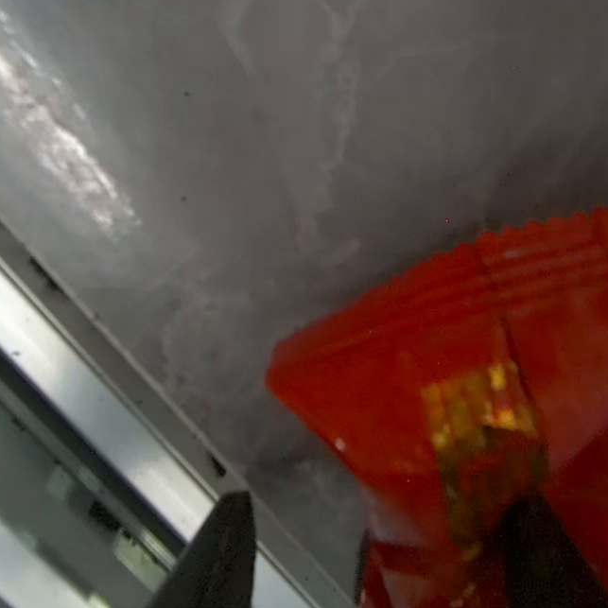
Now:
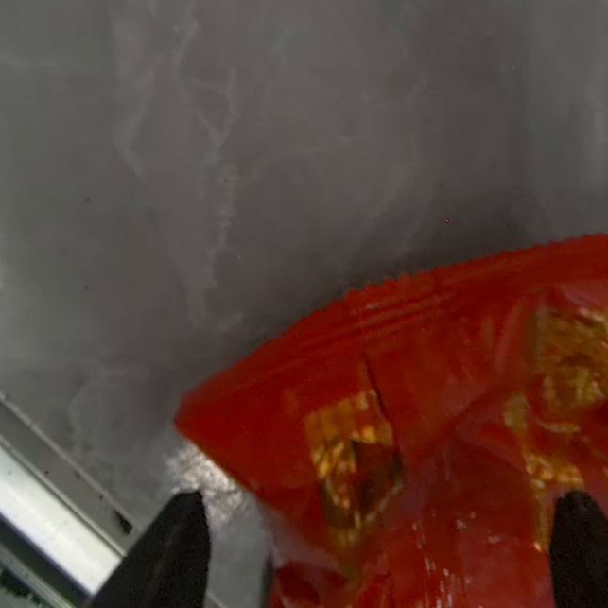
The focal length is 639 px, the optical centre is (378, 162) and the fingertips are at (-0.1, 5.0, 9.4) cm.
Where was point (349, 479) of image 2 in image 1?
[475, 469]
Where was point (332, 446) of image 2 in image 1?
[458, 429]
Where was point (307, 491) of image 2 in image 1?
[422, 478]
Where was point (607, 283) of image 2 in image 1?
out of view
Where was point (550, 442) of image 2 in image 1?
out of view
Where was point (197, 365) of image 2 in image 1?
[304, 300]
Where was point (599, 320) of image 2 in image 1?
out of view
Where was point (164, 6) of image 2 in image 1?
out of view
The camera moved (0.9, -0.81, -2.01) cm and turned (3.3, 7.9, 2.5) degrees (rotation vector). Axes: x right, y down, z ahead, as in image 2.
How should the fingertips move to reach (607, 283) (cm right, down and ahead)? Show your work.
In image 1: out of view, so can't triangulate
Depth by eye ≈ 10.8 cm
Right of the camera = (x − centre x) × depth ÷ focal length = (607 − 378) × 10.8 ÷ 639 = 3.9 cm
Down from the camera = (y − centre y) × depth ÷ focal length = (283 − 162) × 10.8 ÷ 639 = 2.0 cm
From the fingertips = (right, down, depth) − fingertips = (3.9, 2.0, 10.8) − (-0.1, 5.0, 9.4) = (4.0, -3.0, 1.4) cm
Would the fingertips close on that exact spot? no
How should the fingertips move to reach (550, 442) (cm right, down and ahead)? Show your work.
In image 1: out of view, so can't triangulate
Depth by eye ≈ 10.9 cm
Right of the camera ≈ 3.0 cm
Down from the camera ≈ 4.5 cm
From the fingertips = (right, down, depth) − fingertips = (3.0, 4.5, 10.9) − (-0.1, 5.0, 9.4) = (3.1, -0.5, 1.5) cm
Would the fingertips close on that exact spot? no
